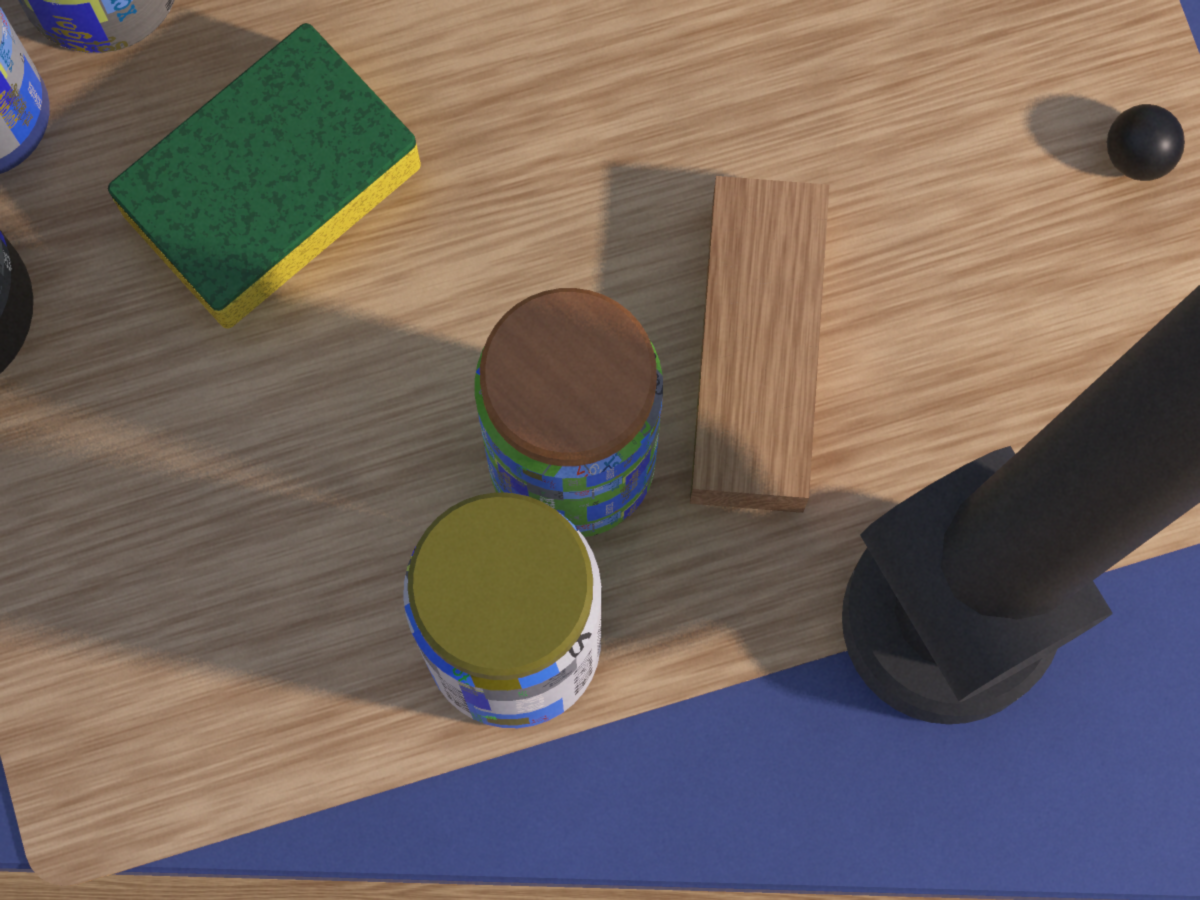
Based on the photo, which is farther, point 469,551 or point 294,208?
point 294,208

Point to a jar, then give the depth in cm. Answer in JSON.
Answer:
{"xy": [571, 406], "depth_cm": 86.6}

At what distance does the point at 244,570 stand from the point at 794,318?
0.767 feet

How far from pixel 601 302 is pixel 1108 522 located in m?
0.203

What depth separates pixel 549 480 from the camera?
88.8 cm

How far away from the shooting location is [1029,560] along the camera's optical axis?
80.6 centimetres

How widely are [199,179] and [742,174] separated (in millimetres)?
215

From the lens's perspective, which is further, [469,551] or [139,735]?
[139,735]

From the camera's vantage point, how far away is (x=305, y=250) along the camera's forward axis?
1004 mm

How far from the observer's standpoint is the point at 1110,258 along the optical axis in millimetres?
1021

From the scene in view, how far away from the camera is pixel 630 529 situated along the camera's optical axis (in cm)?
99.7

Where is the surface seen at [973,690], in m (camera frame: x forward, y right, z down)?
(0.864, 0.126, 0.081)

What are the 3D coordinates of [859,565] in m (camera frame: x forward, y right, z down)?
(0.962, 0.097, 0.043)

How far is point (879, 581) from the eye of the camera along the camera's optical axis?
37.69 inches

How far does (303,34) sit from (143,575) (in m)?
0.221

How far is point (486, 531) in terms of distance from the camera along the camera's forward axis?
85.6 centimetres

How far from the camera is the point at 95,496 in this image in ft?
3.280
